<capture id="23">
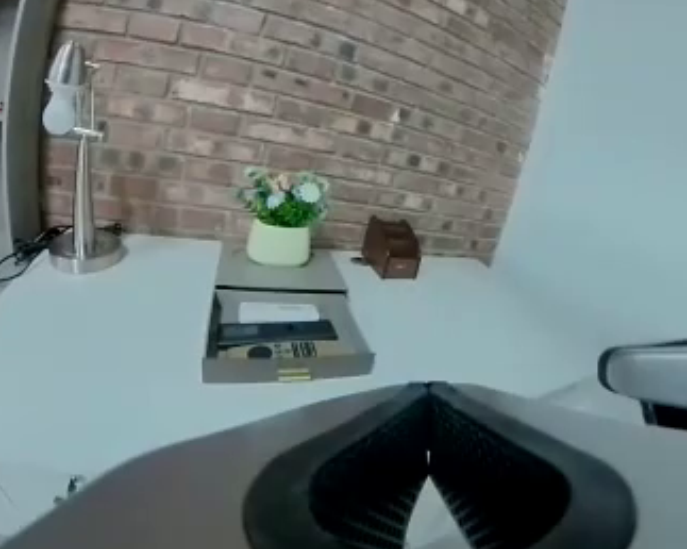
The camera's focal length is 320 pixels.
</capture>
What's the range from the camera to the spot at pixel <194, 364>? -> 44.8 cm
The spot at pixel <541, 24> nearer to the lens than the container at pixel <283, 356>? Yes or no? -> No
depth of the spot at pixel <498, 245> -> 110.2 cm
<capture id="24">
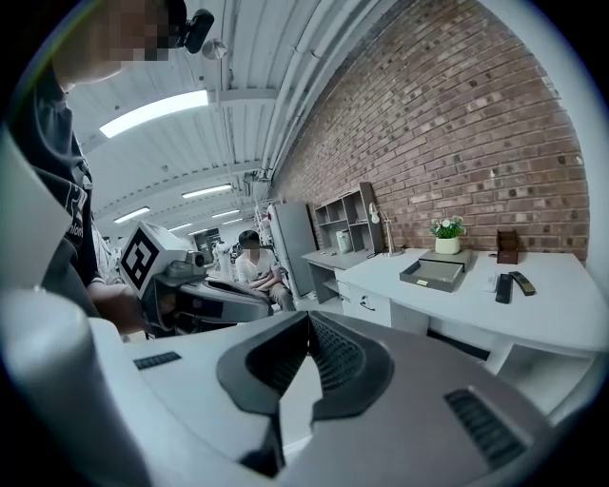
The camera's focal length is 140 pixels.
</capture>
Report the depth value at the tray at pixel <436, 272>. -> 51.6 cm
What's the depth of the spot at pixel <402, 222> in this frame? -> 97.3 cm
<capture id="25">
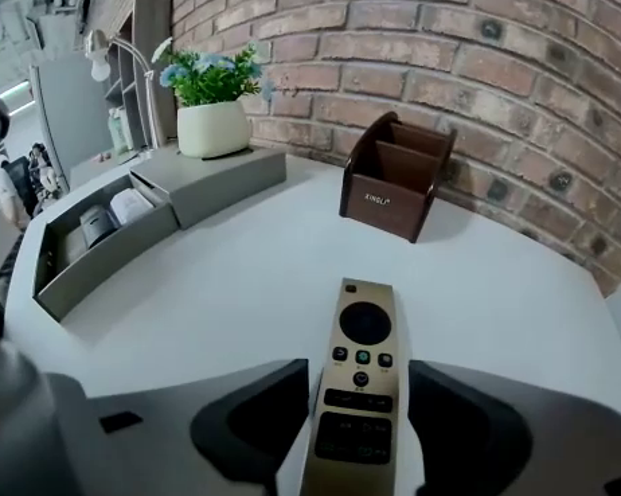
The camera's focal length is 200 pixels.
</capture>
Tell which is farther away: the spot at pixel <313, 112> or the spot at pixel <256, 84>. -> The spot at pixel <313, 112>
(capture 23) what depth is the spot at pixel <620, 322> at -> 68.0 cm
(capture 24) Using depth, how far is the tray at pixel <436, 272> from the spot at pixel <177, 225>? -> 562.3 cm
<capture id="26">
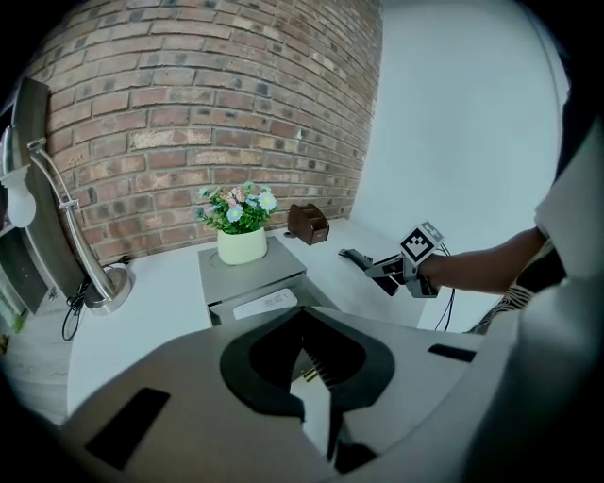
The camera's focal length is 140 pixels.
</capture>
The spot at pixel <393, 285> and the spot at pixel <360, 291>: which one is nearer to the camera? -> The spot at pixel <393, 285>
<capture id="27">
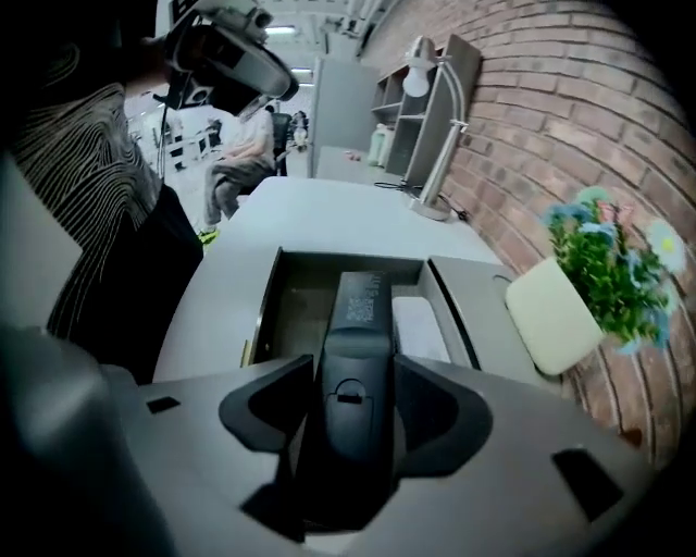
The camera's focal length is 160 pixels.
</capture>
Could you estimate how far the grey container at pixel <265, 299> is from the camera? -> 13.0 cm
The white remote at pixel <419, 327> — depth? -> 15.3 cm
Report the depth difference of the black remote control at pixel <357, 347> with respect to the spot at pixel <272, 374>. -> 4.1 cm
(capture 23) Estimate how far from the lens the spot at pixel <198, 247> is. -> 76.8 cm
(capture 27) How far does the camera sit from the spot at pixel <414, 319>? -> 15.9 cm
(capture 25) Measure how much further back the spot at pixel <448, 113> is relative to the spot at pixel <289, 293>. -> 7.3 cm
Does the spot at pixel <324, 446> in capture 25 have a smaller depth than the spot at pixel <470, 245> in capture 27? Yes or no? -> Yes
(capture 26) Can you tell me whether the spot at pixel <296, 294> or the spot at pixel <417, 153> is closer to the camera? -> The spot at pixel <296, 294>
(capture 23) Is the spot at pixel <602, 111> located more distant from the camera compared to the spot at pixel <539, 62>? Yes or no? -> No
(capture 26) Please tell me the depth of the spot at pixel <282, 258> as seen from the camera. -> 38.0 cm
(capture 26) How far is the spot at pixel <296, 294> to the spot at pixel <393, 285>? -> 24.8 cm
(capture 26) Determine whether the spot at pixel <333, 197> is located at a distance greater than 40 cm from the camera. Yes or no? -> Yes
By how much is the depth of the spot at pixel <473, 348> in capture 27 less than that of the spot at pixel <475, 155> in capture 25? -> 12.0 cm
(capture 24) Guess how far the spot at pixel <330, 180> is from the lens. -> 162.4 cm
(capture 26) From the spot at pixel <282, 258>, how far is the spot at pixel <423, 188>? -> 80.4 cm
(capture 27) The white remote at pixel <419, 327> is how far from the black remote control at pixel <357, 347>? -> 8.1 cm
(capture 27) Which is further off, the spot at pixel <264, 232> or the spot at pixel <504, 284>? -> The spot at pixel <264, 232>
